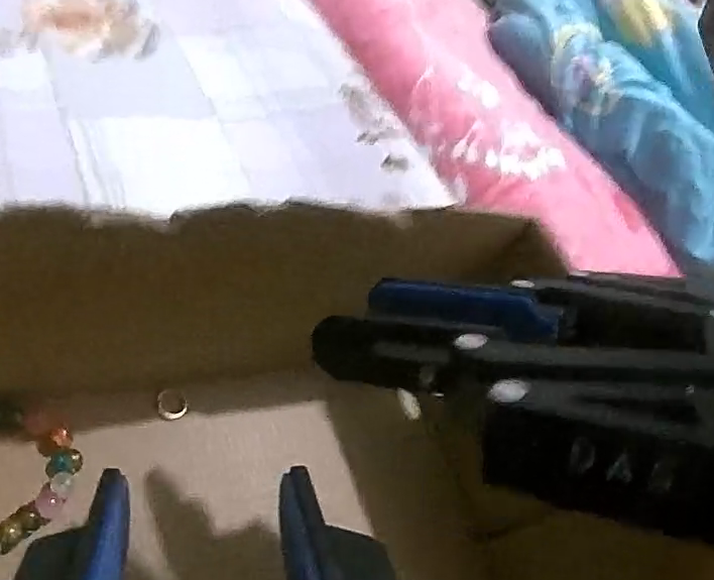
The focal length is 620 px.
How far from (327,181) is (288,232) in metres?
0.20

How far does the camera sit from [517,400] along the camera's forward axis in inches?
4.54

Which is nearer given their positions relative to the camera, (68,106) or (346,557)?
(346,557)

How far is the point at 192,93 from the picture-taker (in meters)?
0.38

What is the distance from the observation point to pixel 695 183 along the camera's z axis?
1.917 feet

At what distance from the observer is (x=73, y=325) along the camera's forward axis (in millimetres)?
184

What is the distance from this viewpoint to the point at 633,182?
61.9 cm

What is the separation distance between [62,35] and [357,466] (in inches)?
12.95

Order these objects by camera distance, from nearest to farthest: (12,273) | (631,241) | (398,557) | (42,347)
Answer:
(12,273), (42,347), (398,557), (631,241)

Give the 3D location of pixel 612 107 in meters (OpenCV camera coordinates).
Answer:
(0.288, -0.198, 0.620)

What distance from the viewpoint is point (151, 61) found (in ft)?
1.26

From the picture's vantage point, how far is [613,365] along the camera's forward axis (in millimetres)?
117

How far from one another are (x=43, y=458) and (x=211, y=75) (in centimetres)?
29.5

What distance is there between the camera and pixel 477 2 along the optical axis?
748 mm

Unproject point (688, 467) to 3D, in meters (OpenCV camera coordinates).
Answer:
(0.061, 0.029, 0.096)

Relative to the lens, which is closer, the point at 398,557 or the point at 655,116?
the point at 398,557

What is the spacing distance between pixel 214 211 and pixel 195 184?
17.4 cm

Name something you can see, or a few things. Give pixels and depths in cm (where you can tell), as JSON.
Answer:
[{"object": "open cardboard box", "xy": [101, 300], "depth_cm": 18.0}, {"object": "blue blanket", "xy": [635, 98], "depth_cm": 61.2}, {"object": "small gold ring", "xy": [171, 402]}]
